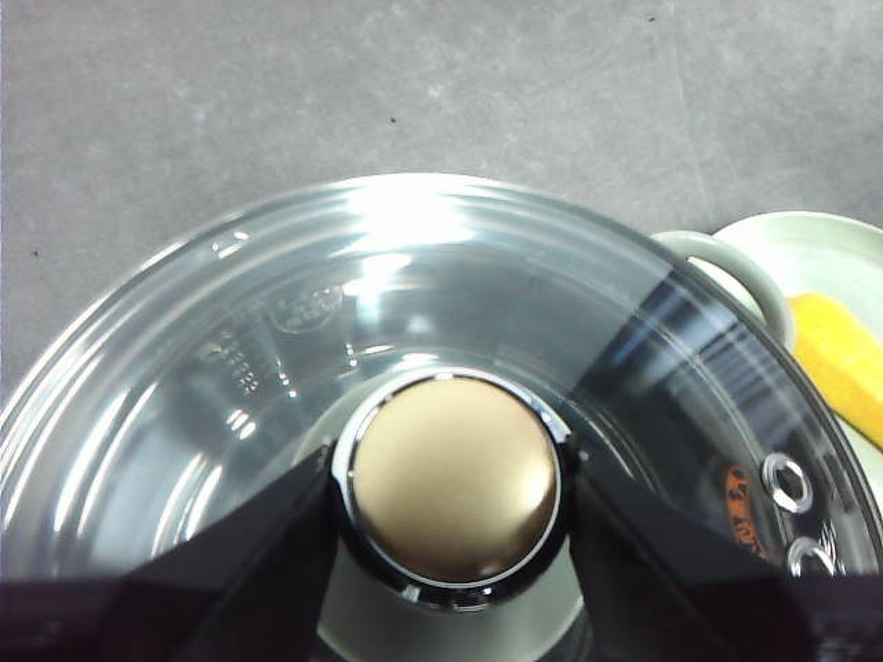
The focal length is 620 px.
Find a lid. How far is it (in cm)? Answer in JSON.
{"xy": [246, 344], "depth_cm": 20.8}
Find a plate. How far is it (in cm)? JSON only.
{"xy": [814, 251], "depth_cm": 39.3}
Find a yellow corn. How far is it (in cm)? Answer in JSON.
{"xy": [838, 352], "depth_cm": 32.8}
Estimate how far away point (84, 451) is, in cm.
18.2
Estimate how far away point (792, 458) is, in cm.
18.9
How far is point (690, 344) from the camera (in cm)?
20.5
